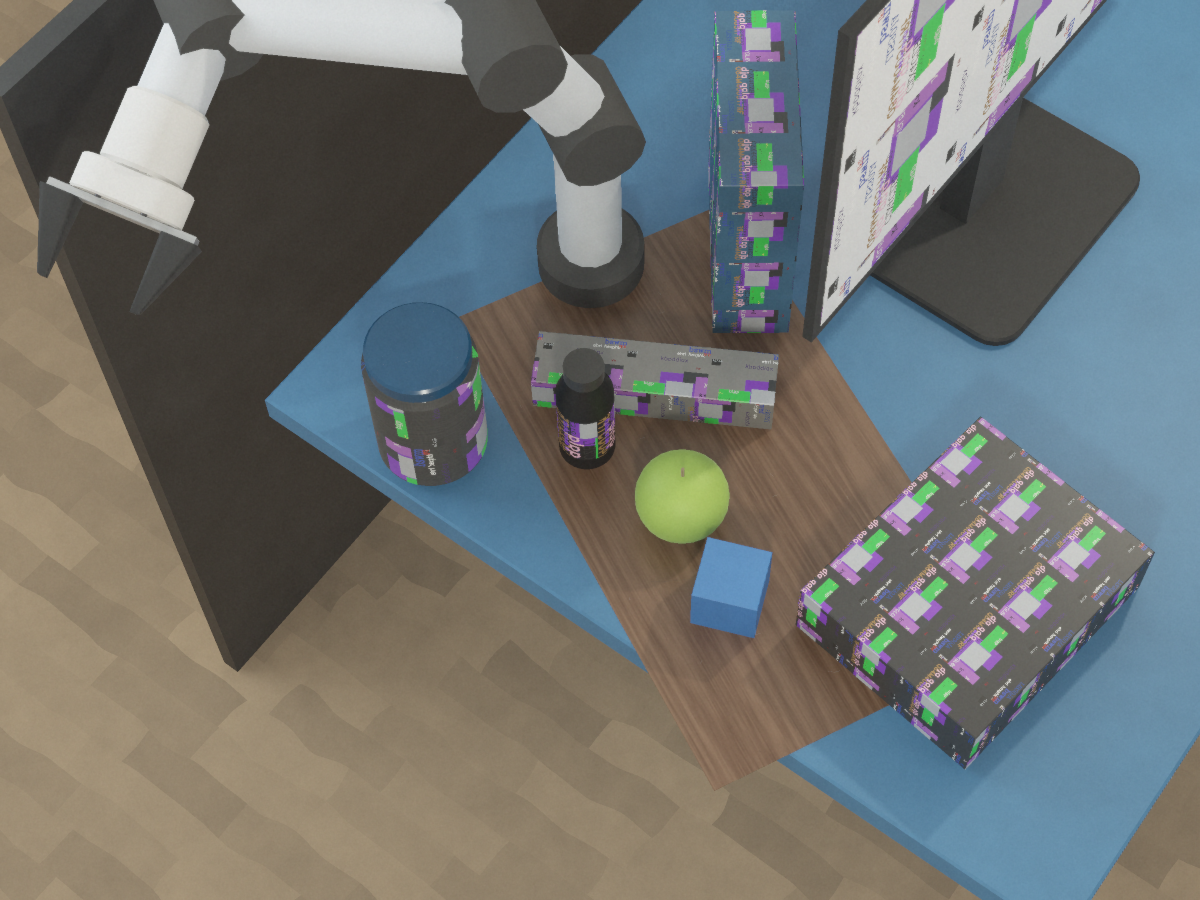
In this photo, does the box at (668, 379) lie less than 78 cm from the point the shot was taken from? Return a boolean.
False
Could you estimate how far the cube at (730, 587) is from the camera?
About 156 cm
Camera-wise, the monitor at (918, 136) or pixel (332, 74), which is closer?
The monitor at (918, 136)
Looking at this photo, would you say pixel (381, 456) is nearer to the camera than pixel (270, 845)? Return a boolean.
True
